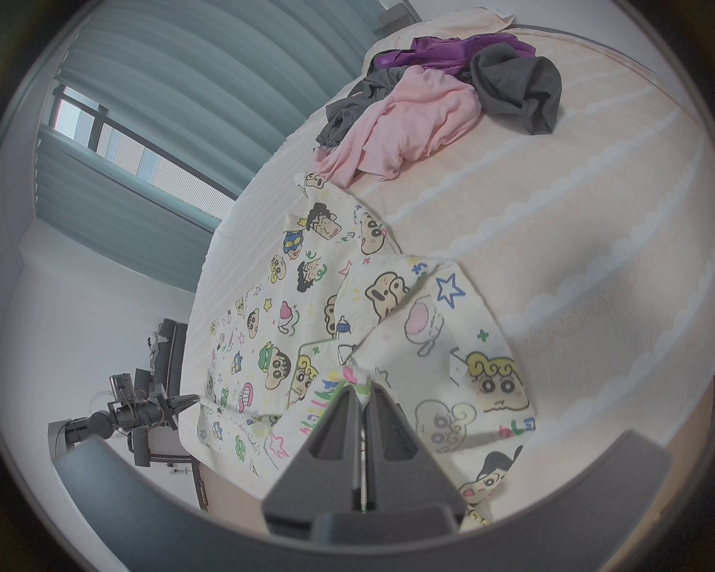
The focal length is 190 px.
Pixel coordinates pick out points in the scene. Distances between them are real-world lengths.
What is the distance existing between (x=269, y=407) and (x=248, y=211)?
755 millimetres

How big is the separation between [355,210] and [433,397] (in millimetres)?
211

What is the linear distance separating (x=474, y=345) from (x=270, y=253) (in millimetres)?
388

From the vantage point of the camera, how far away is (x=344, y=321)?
0.19 metres

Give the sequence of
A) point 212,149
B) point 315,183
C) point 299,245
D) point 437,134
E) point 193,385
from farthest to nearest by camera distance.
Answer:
point 212,149 → point 193,385 → point 299,245 → point 315,183 → point 437,134

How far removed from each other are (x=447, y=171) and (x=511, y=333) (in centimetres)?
18.3

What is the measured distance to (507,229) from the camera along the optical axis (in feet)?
0.44

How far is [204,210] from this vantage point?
4.736 feet

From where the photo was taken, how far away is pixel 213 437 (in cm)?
28.3

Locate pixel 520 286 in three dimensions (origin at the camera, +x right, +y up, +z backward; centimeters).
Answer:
(12.2, -0.1, -11.7)

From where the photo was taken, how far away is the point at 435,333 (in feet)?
0.48

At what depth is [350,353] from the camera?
0.599 ft

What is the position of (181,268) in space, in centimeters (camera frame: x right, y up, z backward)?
(-206.4, 19.9, -176.1)

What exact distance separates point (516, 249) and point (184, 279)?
2.87 metres

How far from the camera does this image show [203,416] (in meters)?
0.34

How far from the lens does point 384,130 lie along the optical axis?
20.0cm

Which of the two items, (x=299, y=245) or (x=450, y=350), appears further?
(x=299, y=245)

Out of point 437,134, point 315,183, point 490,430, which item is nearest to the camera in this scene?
point 490,430

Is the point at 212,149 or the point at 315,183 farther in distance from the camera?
the point at 212,149

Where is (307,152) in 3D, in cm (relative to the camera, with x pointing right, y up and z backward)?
(-15.5, 41.6, -51.9)

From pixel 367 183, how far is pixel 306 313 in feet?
0.68

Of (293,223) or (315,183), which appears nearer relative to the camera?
(315,183)

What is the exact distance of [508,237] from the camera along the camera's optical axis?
132 millimetres
